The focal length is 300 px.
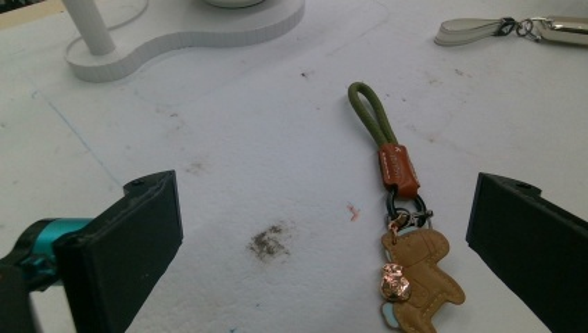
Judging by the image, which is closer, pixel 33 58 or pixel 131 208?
pixel 131 208

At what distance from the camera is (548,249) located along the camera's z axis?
70 millimetres

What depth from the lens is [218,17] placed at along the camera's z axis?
29.5cm

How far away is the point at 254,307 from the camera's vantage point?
15.6 cm

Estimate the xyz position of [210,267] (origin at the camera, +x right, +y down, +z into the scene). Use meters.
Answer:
(-0.047, 0.056, 0.167)

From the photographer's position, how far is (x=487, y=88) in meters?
0.269

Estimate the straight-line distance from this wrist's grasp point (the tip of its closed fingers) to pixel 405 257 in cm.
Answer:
8.5

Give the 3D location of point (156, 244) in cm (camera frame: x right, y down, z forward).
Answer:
(-3.6, 2.1, 7.9)

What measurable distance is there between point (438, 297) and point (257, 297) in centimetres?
9.4

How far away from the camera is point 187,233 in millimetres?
178

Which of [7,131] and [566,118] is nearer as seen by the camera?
[7,131]

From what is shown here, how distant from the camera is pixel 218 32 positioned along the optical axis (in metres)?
0.281

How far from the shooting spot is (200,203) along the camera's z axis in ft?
0.625

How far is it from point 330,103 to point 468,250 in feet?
0.473

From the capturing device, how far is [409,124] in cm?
23.9

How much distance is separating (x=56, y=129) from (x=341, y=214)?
8.52 inches

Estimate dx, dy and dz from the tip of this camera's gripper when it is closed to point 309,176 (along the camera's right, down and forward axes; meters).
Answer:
(0.001, 0.000, 0.092)

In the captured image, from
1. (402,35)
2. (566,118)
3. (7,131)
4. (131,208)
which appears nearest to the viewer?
(131,208)

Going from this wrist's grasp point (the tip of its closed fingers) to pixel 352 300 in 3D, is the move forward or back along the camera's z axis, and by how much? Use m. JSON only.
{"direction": "forward", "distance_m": 0.046}

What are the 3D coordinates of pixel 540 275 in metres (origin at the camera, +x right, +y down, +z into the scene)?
(0.060, 0.026, 0.072)

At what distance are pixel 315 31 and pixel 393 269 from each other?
250 mm

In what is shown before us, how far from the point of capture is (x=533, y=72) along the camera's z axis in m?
0.286

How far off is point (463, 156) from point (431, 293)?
0.113 meters

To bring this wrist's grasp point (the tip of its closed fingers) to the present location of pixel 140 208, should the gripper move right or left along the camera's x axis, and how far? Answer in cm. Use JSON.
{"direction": "left", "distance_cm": 4.6}

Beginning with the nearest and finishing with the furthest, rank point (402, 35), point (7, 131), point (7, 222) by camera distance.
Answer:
1. point (7, 222)
2. point (7, 131)
3. point (402, 35)

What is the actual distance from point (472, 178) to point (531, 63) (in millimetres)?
178

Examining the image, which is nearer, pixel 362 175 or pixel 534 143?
pixel 362 175
